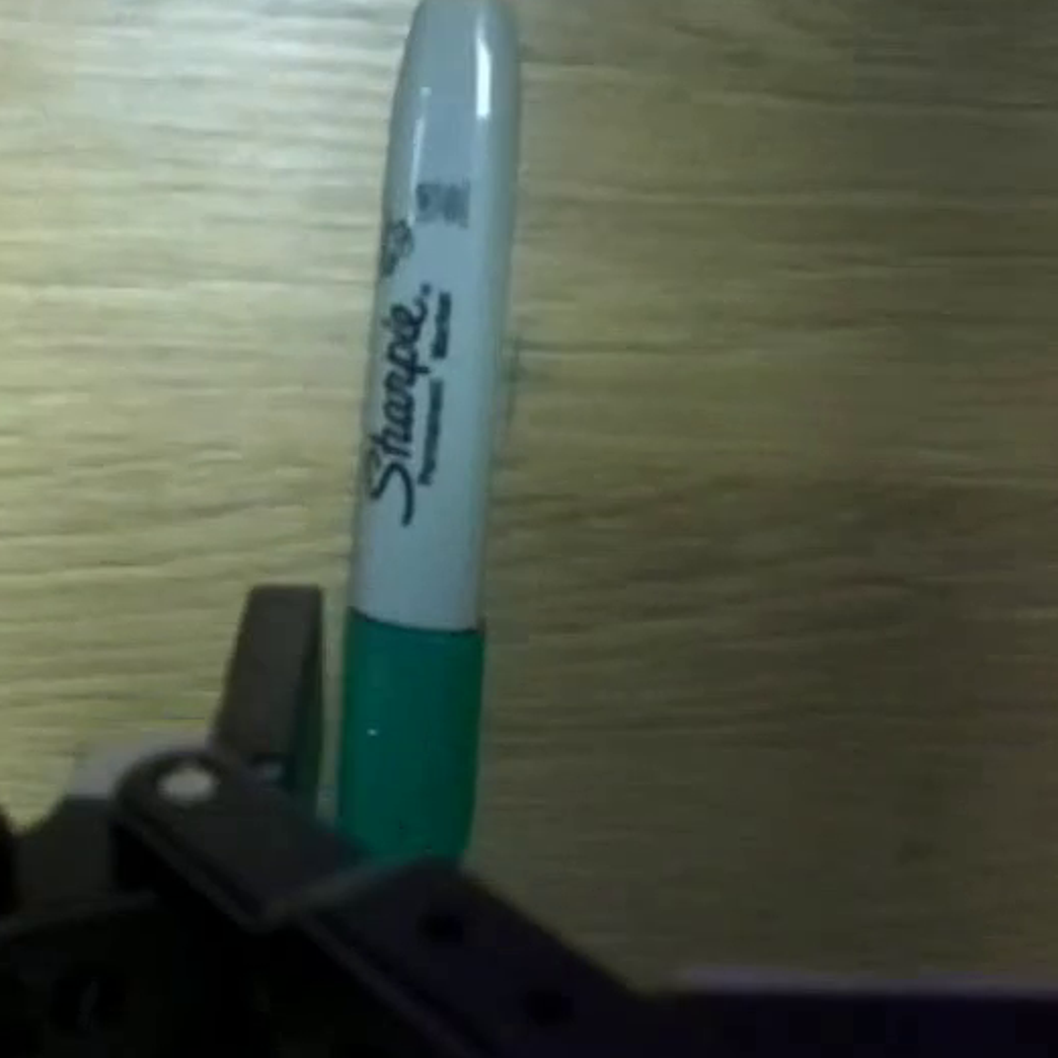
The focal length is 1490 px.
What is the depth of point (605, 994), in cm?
8.7
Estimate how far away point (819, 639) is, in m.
0.24
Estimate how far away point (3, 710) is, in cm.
23.6
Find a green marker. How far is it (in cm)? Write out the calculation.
Pixel: (448, 177)
Opposite edges: (363, 420), (497, 429)
Size in pixels = sqrt((497 - 363)^2 + (429 - 420)^2) = 134 px
True size ≈ 2.0 cm
Depth = focal length * true size / size in pixels = 1490 * 2.0 / 134 = 22.2 cm
